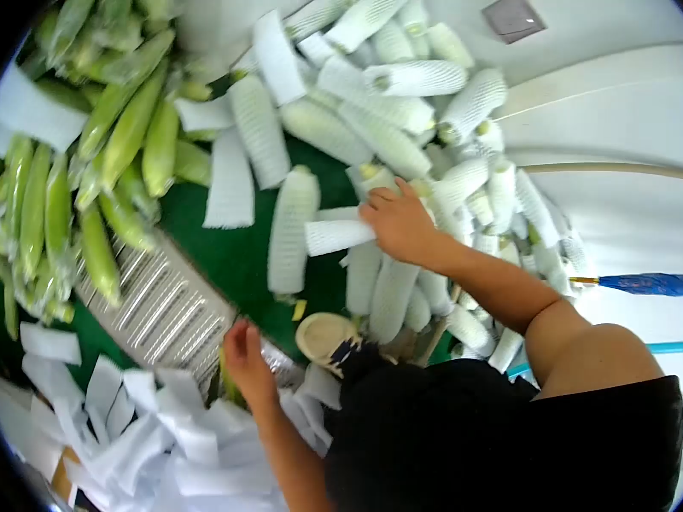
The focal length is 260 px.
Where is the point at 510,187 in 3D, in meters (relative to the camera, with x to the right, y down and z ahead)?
(0.372, -0.154, 0.482)

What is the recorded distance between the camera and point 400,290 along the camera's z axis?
0.479m

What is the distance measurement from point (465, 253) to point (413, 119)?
0.254m

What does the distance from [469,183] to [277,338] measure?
48.3 centimetres

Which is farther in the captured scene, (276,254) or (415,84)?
(276,254)

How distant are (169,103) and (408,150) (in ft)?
1.367

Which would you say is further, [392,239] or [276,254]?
[276,254]

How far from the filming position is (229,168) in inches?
14.88

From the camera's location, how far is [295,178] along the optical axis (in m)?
0.434

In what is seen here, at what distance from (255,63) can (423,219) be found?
412 mm

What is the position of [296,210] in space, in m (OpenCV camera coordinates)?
(-0.077, -0.077, 0.436)

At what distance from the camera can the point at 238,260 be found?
1.547 feet

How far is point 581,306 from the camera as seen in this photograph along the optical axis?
0.503 m

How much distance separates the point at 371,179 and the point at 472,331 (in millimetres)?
464

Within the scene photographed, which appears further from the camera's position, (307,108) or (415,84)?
(307,108)

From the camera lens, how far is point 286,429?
0.309m

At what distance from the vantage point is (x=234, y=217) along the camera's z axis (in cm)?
36.9

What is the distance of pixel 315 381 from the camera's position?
0.466 metres

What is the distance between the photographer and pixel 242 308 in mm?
471

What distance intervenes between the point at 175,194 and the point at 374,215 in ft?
1.247

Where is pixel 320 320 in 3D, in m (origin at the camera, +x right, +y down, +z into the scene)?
(-0.040, 0.121, 0.481)
